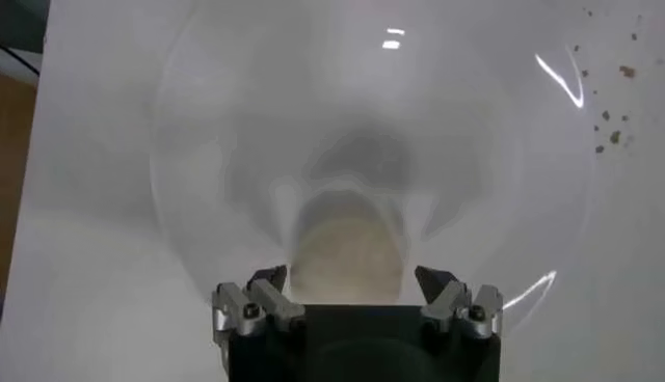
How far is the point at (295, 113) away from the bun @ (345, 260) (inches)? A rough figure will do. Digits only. 5
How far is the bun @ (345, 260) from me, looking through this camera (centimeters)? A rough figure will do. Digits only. 26
